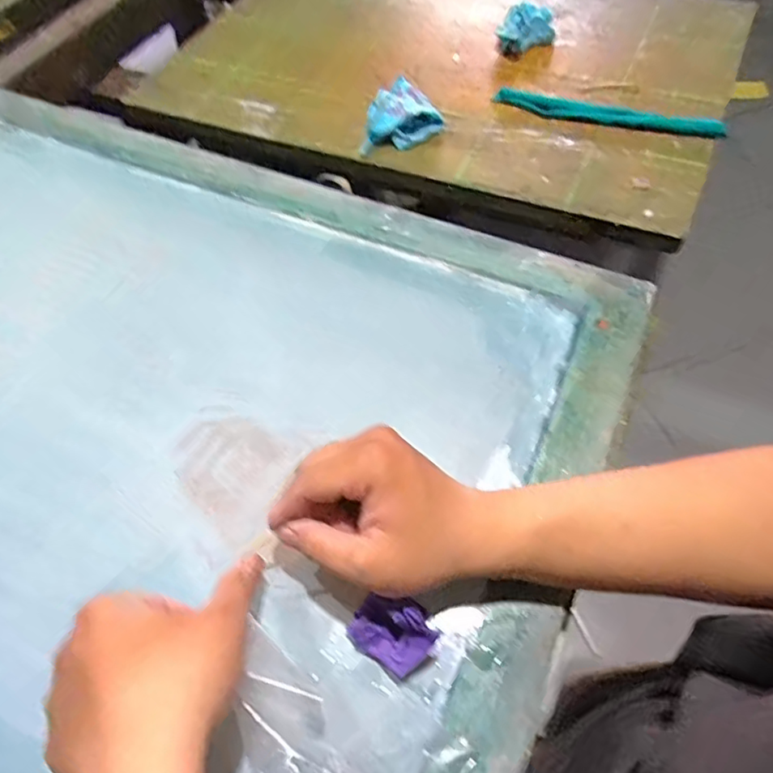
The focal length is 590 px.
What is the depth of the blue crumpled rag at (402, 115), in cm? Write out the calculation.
Endpoints: (366, 121), (444, 121)
Physical size ≈ 7.7 cm
Size in the image = 444 - 366 = 78 px
Depth = focal length × physical size / size in the image = 590 × 7.7 / 78 = 58.2 cm
